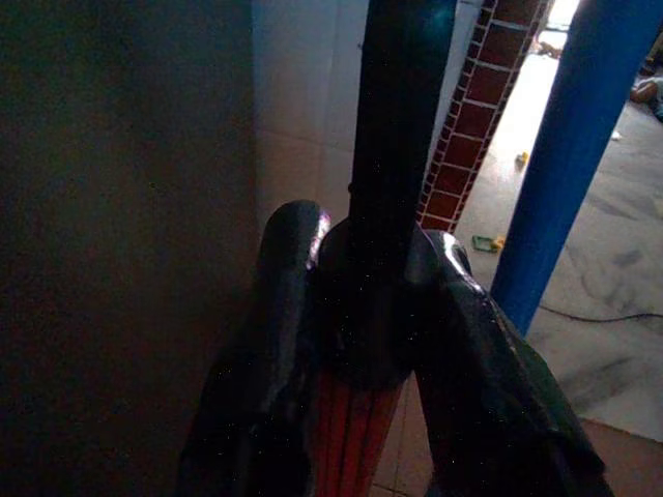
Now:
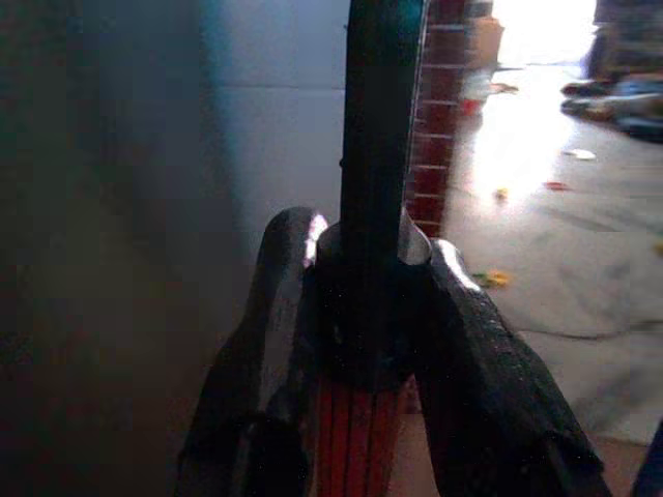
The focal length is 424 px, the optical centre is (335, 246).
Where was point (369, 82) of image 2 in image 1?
on the gripper
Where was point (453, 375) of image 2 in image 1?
on the gripper
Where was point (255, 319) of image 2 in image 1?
on the gripper
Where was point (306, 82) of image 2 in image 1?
out of view
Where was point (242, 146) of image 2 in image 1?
[273, 33]
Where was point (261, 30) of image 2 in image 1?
out of view
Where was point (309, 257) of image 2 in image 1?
moved
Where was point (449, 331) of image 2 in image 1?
on the gripper
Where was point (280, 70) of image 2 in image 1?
out of view
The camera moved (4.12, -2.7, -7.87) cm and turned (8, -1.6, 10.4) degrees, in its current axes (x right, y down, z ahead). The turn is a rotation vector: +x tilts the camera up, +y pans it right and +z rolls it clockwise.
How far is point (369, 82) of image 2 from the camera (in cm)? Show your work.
Same point in image 1: it moves with the camera, so can't triangulate
Depth by eye: about 6.5 cm
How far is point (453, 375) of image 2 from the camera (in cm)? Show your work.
Same point in image 1: it moves with the camera, so can't triangulate
Depth by eye: about 6.5 cm
